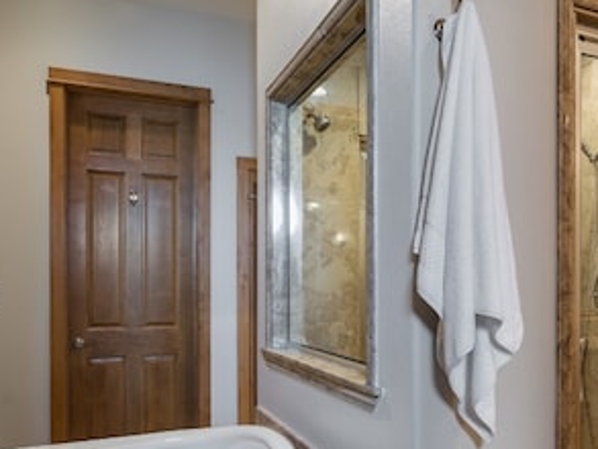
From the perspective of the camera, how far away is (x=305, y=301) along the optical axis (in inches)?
81.8

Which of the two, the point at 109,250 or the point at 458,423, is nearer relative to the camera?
the point at 458,423

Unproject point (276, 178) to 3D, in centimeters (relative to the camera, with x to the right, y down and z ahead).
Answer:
(-8, -16, 223)

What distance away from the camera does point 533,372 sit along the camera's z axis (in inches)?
49.2

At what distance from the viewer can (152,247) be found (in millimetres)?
3298

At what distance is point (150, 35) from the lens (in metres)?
3.35

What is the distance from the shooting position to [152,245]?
10.8 ft

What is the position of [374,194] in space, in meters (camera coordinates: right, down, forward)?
(0.19, -0.06, 1.38)

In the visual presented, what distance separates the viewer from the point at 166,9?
3.39m

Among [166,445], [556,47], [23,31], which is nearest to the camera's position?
[556,47]

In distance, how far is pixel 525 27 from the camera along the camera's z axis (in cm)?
134

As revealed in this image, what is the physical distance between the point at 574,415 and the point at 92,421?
264 cm

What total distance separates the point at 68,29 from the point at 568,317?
2.91 meters

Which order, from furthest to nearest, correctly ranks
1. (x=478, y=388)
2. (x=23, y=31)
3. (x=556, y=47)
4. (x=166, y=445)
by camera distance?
(x=23, y=31)
(x=166, y=445)
(x=556, y=47)
(x=478, y=388)

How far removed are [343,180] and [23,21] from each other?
2.10 metres

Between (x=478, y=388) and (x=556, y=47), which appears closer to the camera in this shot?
(x=478, y=388)

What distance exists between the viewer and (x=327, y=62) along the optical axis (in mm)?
1901

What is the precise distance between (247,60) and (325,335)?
2.12m

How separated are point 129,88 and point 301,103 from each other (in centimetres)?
142

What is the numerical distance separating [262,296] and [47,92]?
171cm

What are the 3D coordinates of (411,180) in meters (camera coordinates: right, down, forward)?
(0.25, -0.09, 1.24)

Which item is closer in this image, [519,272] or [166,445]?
[519,272]

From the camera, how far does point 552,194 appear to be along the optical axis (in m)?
1.32
